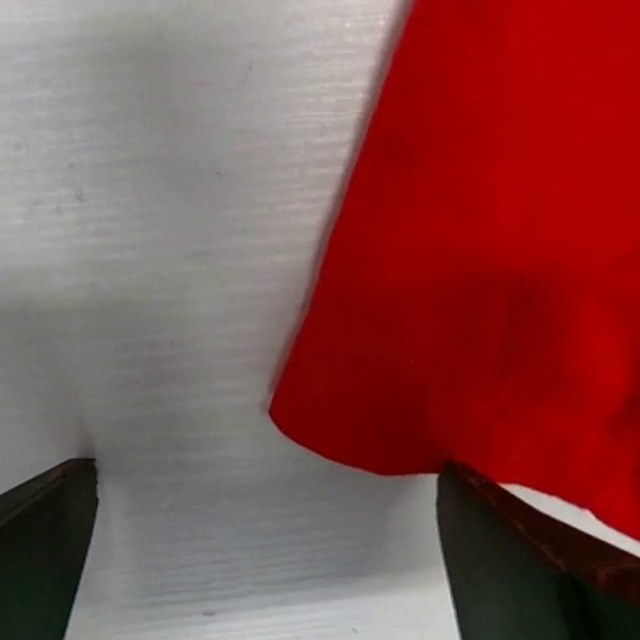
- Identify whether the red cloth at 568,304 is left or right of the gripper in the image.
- right
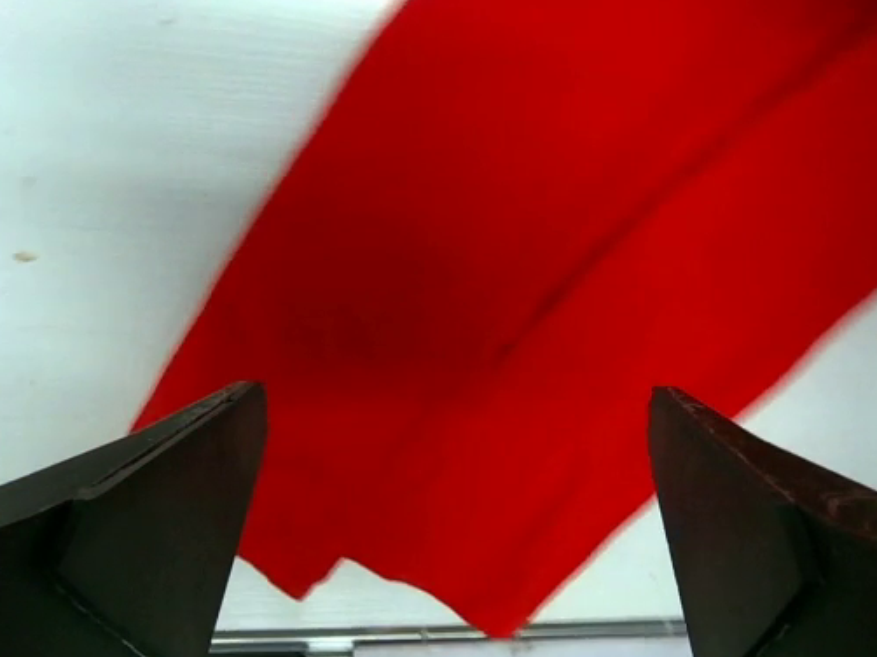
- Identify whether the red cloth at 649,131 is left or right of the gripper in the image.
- right
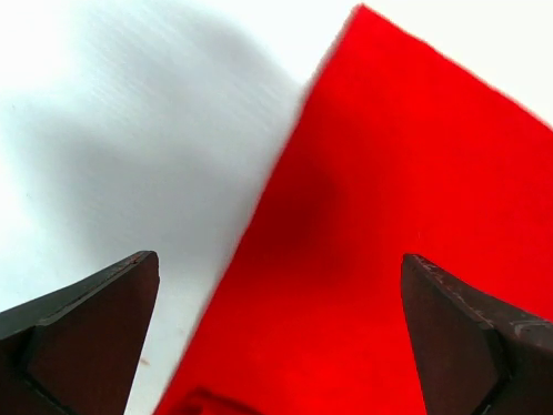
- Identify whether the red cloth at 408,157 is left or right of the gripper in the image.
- right
